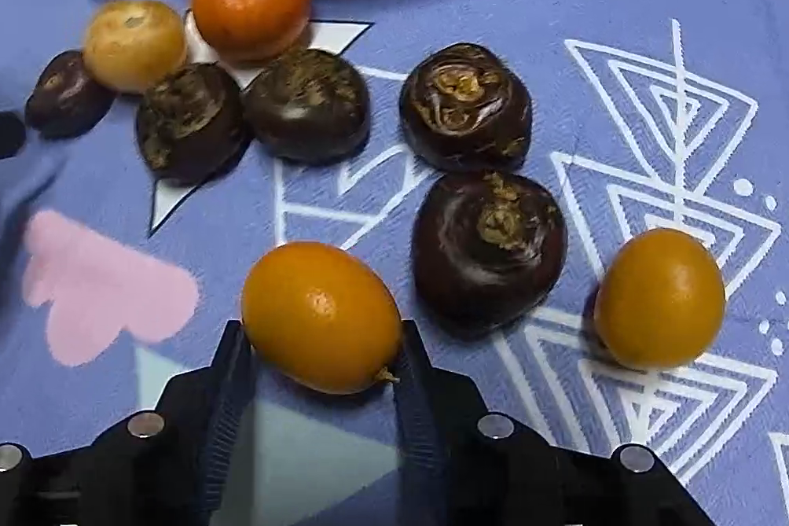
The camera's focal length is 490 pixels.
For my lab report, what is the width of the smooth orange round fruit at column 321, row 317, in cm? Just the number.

3.9

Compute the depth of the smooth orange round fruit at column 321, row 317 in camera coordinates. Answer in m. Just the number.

0.101

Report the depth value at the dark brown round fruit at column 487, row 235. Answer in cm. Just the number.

11.8

